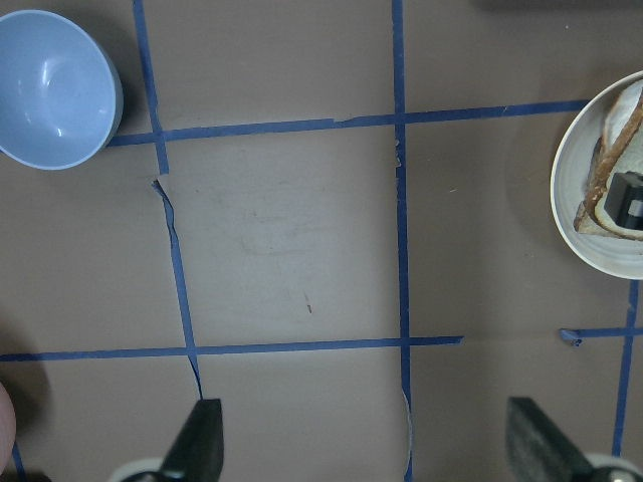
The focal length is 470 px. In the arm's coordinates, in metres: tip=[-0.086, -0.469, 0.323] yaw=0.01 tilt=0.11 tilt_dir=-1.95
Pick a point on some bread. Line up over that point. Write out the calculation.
Bread: at (619, 146)
Spot straight below the gripper: (351, 231)
Error right in the picture: about 0.234 m
Error up in the picture: about 0.082 m
Picture right, in the arm's axes = (cos(yaw), sin(yaw)) = (cos(0.01), sin(0.01)) = (1.000, 0.010)
Picture up, in the arm's axes = (-sin(yaw), cos(yaw)) = (-0.010, 1.000)
Move = error right * picture right + error up * picture up = 0.234 * (1.000, 0.010) + 0.082 * (-0.010, 1.000) = (0.233, 0.084) m
Target = tip + move = (-0.086, -0.469) + (0.233, 0.084) = (0.147, -0.385) m
Distance to move = sqrt(0.233^2 + 0.084^2) = 0.248 m
Lined up to begin with (within 0.02 m)? 0.248 >= 0.02, so no
